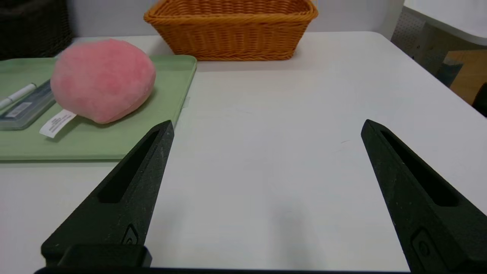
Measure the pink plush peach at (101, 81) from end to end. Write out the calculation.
Actual span ≈ 10.4 cm
Endpoints: (86, 117), (119, 40)
Span in the image = √((119 − 86)² + (117 − 40)²) = 84 px
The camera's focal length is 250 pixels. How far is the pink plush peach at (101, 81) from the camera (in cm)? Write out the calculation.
Depth = focal length × actual span / span in the image = 250 × 10.4 / 84 = 31.0 cm
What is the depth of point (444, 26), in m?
0.61
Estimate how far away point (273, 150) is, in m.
0.28
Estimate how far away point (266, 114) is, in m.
0.33
